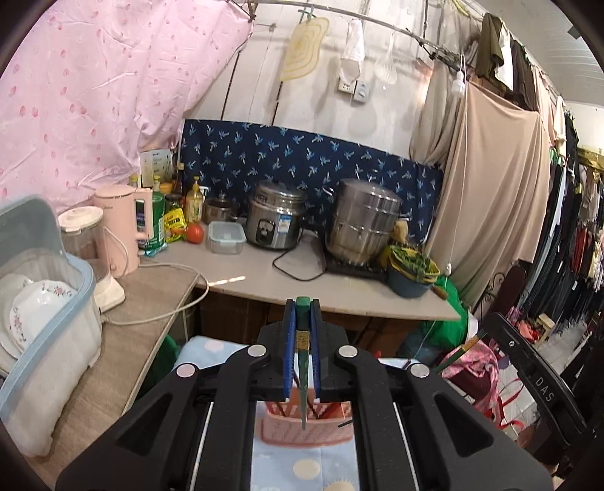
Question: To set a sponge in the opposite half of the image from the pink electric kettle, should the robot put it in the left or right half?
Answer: right

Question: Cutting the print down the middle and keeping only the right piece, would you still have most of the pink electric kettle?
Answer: no

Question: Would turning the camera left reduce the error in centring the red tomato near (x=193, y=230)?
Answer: yes

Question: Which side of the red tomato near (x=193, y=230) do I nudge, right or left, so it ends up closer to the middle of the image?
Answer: left

